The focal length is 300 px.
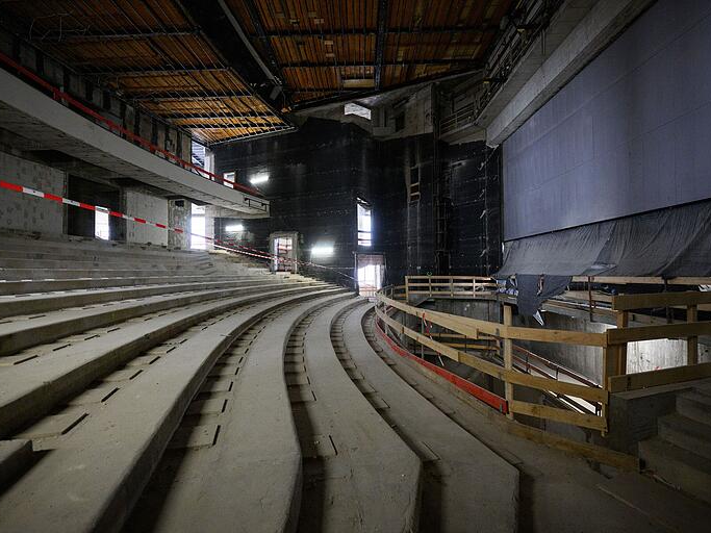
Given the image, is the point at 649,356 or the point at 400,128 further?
the point at 400,128

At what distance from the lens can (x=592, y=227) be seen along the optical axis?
327 inches

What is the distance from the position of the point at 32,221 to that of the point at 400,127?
607 inches

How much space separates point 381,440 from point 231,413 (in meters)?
1.15

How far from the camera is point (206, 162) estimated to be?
18.3 m

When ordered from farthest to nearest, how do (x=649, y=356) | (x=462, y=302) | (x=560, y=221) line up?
(x=462, y=302), (x=560, y=221), (x=649, y=356)

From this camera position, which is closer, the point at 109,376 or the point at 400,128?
the point at 109,376

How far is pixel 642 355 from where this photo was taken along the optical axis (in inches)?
282

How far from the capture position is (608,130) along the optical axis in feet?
25.1

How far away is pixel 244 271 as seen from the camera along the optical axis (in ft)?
38.6

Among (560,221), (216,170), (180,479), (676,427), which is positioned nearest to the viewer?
(180,479)

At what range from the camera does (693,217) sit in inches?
236

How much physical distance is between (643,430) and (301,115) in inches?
679

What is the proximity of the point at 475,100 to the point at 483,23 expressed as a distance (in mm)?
3588

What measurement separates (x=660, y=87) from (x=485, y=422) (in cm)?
823

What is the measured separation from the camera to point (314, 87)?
13.3 meters

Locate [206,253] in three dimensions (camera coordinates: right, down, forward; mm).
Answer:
(-6108, -535, 12043)

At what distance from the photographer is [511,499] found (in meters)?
1.79

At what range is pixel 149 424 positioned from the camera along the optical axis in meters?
1.69

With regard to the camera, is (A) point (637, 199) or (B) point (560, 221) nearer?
(A) point (637, 199)

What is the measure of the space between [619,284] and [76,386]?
1052 cm

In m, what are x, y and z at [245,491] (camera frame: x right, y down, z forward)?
(-0.54, 1.10, 1.44)

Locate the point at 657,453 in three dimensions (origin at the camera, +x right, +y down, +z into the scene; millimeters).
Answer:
(2215, 1374, 2240)
